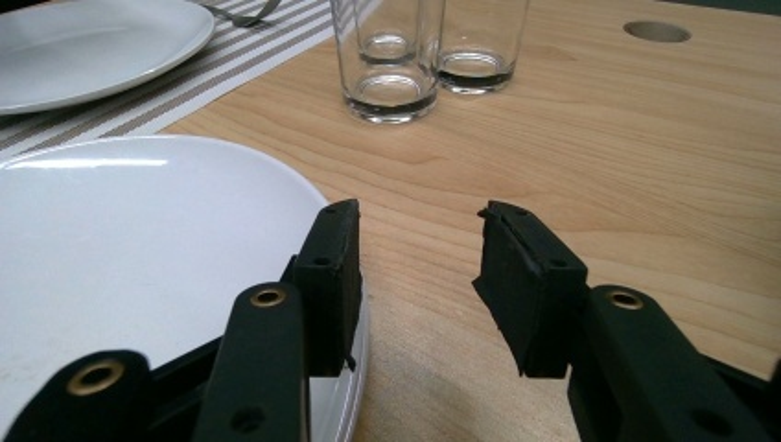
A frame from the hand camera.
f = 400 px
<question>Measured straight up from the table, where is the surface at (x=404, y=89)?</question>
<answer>0.021 m.</answer>
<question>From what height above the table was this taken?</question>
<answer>0.123 m.</answer>
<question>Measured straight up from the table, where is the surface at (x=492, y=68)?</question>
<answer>0.016 m.</answer>
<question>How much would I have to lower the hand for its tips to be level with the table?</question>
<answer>0.038 m.</answer>
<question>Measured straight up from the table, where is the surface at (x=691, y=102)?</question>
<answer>0.000 m.</answer>
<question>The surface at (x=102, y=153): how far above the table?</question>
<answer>0.022 m.</answer>
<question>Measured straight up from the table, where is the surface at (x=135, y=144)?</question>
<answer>0.023 m.</answer>
